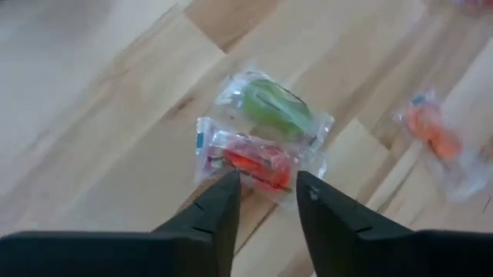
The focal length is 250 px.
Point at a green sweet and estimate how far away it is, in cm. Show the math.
Location: (278, 111)
Endpoints: (243, 87), (306, 131)
Span in pixels = sqrt((306 - 243)^2 + (131 - 87)^2) = 77 px
Real span: about 4.9 cm
Depth = focal length * real span / span in pixels = 250 * 4.9 / 77 = 15.9 cm
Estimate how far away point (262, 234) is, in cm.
14.8
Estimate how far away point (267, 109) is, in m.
0.156
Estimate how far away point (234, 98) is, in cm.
15.3
